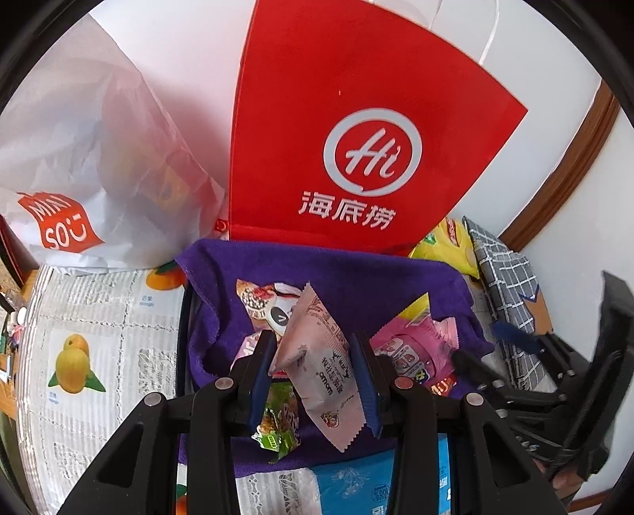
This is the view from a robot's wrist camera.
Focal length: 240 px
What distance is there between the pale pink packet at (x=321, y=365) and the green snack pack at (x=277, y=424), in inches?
2.3
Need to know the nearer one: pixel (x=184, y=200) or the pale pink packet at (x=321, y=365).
pale pink packet at (x=321, y=365)
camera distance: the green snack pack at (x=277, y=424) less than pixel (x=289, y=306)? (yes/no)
Yes.
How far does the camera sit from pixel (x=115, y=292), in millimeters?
199
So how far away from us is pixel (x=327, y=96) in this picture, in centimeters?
13.0
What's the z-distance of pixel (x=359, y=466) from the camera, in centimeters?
13.5
